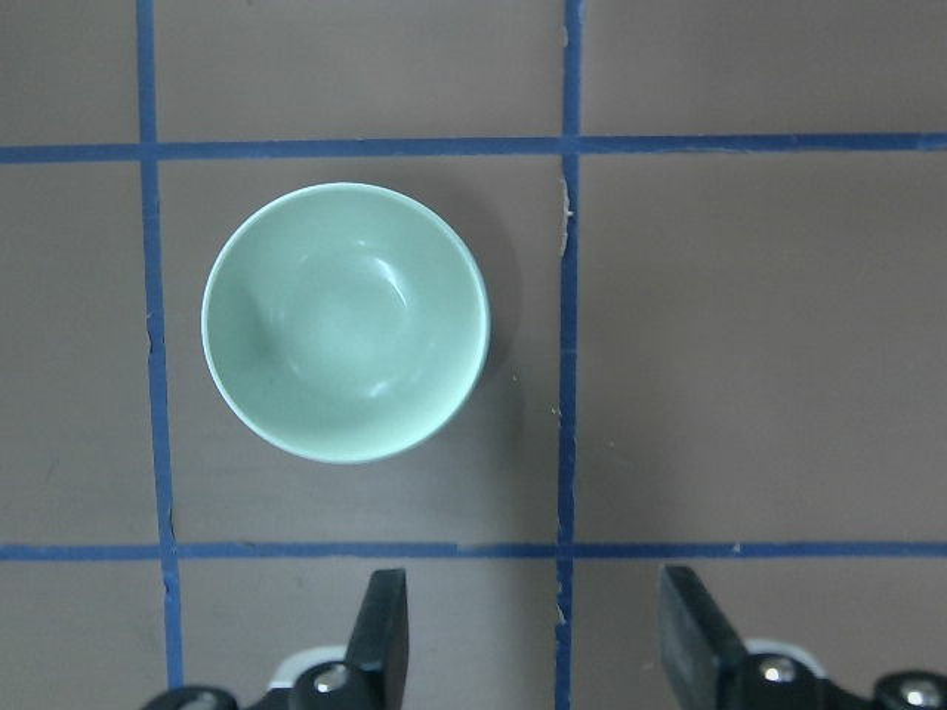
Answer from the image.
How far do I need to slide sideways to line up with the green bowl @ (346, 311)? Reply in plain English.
I need to move sideways to line up with the green bowl @ (346, 311), and the move is 9.0 cm to the left.
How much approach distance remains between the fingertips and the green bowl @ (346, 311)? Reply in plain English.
Only counting the approach direction, the green bowl @ (346, 311) is forward of the fingertip plane by 24.4 cm.
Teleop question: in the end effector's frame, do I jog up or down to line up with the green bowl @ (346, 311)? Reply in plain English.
To aim directly at the green bowl @ (346, 311), the end effector must shift, in its own frame, up.
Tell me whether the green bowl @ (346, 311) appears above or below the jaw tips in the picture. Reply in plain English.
In the picture, the green bowl @ (346, 311) is above the jaw tips.
